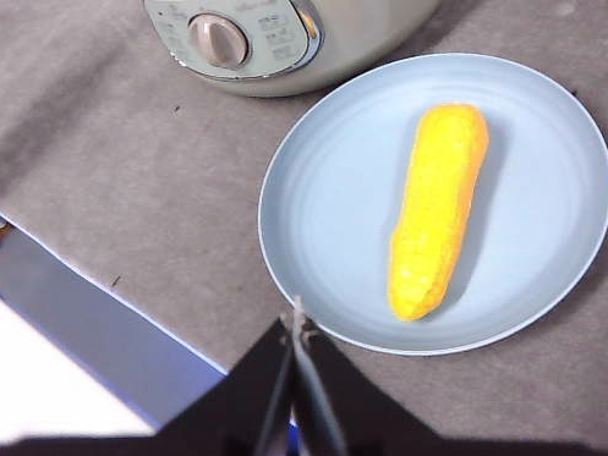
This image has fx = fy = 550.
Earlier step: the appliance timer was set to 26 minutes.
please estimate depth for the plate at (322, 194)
Around 36.5cm

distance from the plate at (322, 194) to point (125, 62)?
Around 27.3cm

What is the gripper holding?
Nothing.

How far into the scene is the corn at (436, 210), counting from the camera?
Around 29.8cm

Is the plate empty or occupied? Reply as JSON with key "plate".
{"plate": "occupied"}

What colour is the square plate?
The plate is round, and light blue.

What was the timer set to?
26 minutes

